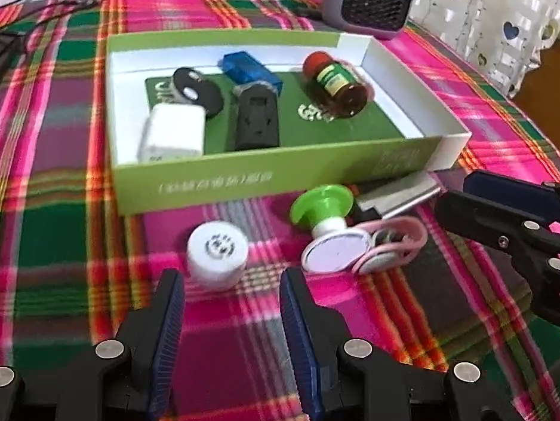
- In the photo, is the white charger at (172,131) right or left of the green box at (277,177)?
- Left
- If someone dragged the green cap at (323,211) to the blue stick at (250,70), would that drag bring the object closer to the camera or farther from it?
- Farther
- Pick the small white jar at (217,254) as your reference: is the flat silver case at (399,193) to the left or to the right in the frame?
- Right
- Is the small white jar at (217,254) thinner than 0.5in across? Reply YES or NO.
- NO
- which way does the blue stick at (250,70) need to move to get to the flat silver case at (399,193)? left or right?
- Right
- Should the green box at (277,177) go down or up in the frame in order to reach the small white jar at (217,254)?
- Down
